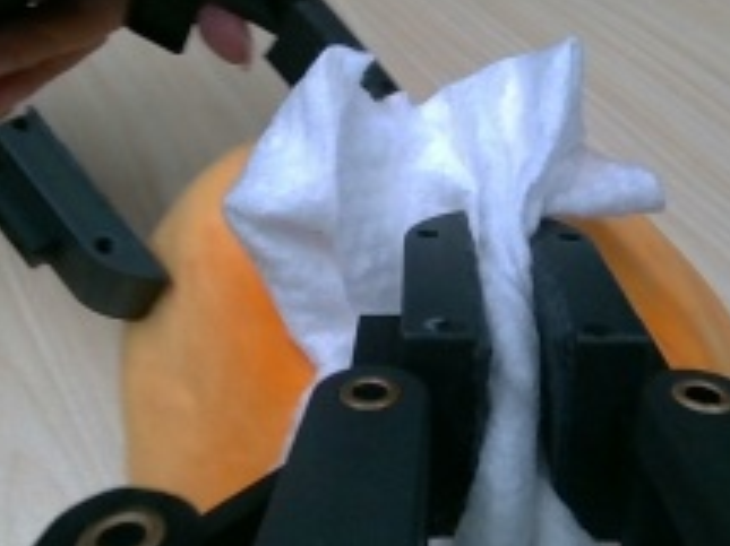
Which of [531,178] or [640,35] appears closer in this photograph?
[531,178]

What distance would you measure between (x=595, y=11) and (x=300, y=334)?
0.994 feet

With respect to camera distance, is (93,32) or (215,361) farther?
(93,32)

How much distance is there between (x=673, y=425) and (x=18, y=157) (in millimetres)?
118

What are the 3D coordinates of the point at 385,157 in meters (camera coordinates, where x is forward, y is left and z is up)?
(0.102, -0.003, 0.016)

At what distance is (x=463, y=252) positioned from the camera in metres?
0.089

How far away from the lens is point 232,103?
31.9 cm

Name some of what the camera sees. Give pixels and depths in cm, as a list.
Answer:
- white wipe (446, 178): 10.2 cm

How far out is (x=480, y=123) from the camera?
0.107m

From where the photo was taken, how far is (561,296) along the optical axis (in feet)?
0.263

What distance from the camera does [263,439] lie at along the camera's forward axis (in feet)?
0.350

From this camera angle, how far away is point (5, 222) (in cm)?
14.1

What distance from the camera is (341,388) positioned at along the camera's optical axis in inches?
2.73

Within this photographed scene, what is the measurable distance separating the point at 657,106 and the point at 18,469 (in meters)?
0.263

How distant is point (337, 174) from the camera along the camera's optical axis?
9.6 cm

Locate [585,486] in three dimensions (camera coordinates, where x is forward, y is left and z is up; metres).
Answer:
(0.077, -0.023, -0.022)

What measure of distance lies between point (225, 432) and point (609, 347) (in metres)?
0.059
